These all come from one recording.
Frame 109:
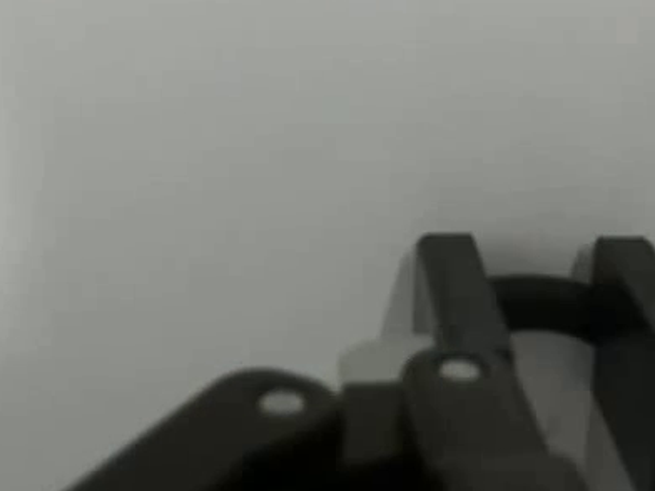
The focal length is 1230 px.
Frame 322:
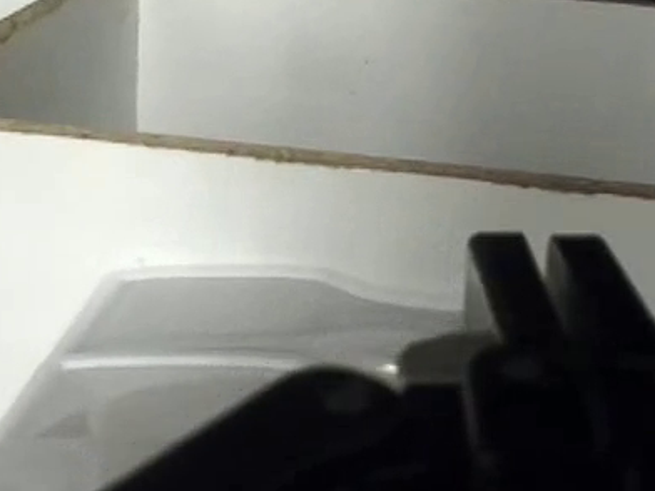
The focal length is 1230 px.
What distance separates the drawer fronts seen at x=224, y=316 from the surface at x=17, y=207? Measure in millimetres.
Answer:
74
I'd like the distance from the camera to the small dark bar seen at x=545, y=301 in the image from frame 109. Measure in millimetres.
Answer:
164
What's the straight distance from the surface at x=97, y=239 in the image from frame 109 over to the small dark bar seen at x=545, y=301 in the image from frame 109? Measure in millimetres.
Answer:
61
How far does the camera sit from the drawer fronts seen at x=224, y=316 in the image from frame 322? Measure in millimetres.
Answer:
319
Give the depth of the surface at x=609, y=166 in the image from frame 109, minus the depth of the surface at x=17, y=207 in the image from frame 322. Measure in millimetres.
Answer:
-188
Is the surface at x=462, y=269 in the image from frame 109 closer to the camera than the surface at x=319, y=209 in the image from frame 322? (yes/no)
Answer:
Yes.
